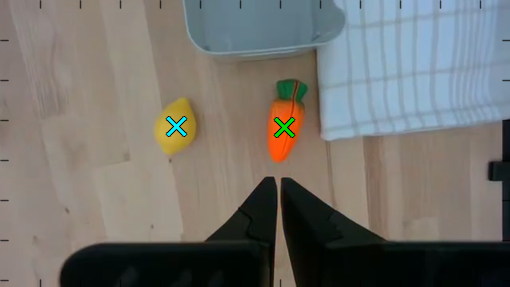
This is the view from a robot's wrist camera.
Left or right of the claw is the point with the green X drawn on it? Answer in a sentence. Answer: Aligning the TCP with the point with the green X drawn on it requires a shift to the right.
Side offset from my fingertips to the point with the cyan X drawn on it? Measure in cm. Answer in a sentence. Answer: Lining my fingers up with the point with the cyan X drawn on it takes a sideways move of 9.3cm to the left.
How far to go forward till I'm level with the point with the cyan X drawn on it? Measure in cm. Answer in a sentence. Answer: Along the tool axis, the point with the cyan X drawn on it sits beyond the tool tip by 15.7cm.
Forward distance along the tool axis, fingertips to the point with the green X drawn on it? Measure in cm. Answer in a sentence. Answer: The approach-axis offset between the TCP and the point with the green X drawn on it is 16.6cm.
